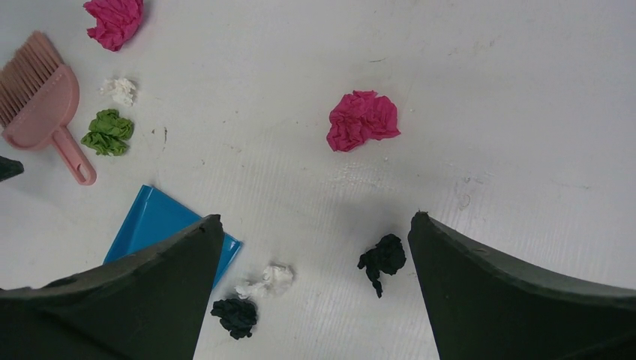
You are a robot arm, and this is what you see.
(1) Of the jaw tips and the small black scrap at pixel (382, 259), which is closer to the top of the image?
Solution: The jaw tips are closer to the top edge than the small black scrap at pixel (382, 259).
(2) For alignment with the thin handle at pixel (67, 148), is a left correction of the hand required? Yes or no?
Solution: yes
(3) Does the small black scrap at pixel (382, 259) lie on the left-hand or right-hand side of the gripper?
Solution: To bring the tool in line with the small black scrap at pixel (382, 259), nudge it right.
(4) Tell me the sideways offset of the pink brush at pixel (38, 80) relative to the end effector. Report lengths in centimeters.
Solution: The left/right gap between the gripper fingers and the pink brush at pixel (38, 80) measures 33.5 cm to the left.
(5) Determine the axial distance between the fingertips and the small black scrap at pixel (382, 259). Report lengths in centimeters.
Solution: The remaining forward travel before the fingers are even with the small black scrap at pixel (382, 259) is 4.2 cm.
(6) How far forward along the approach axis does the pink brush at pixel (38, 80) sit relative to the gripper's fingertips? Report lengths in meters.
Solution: For the fingertips to be even with the pink brush at pixel (38, 80), the arm must advance 0.259 m.
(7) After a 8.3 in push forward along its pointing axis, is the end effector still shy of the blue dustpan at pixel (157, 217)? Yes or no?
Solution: no
